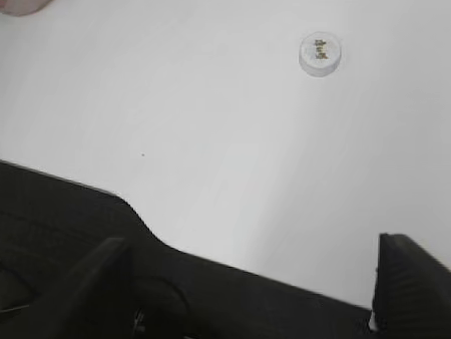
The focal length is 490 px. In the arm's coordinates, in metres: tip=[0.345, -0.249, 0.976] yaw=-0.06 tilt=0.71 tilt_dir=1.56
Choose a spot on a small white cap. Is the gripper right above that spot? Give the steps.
Small white cap: pixel (319, 54)
Where the gripper would land: (267, 307)
Offset right in the picture ≈ 0.041 m
Offset up in the picture ≈ 0.165 m
Picture right, in the arm's axes = (cos(yaw), sin(yaw)) = (cos(-0.06), sin(-0.06)) = (0.998, -0.060)
Picture up, in the arm's axes = (-sin(yaw), cos(yaw)) = (0.060, 0.998)
Move = offset right * picture right + offset up * picture up = 0.041 * (0.998, -0.060) + 0.165 * (0.060, 0.998) = (0.051, 0.162) m
New position = tip + move = (0.345, -0.249) + (0.051, 0.162) = (0.396, -0.087) m
Length of the move = sqrt(0.051^2 + 0.162^2) = 0.170 m
Lined up (within 0.02 m)? 0.170 >= 0.02, so no
